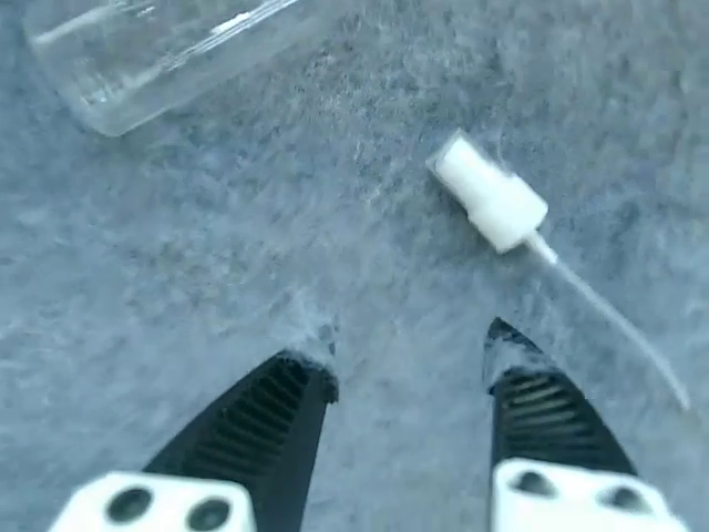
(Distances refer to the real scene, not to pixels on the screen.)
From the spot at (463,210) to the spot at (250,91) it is 8.9 cm.
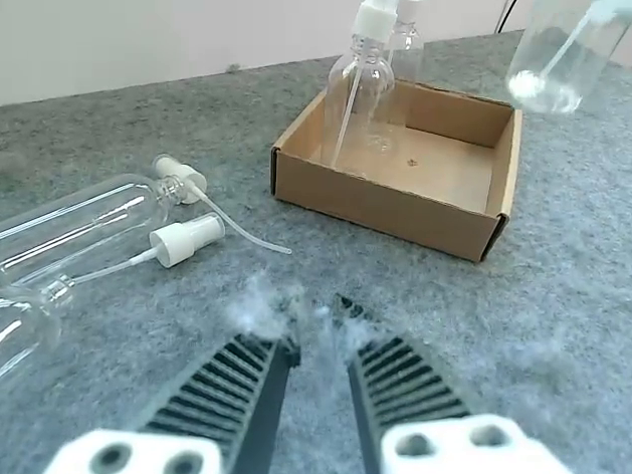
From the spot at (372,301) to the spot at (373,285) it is 1.3 cm.
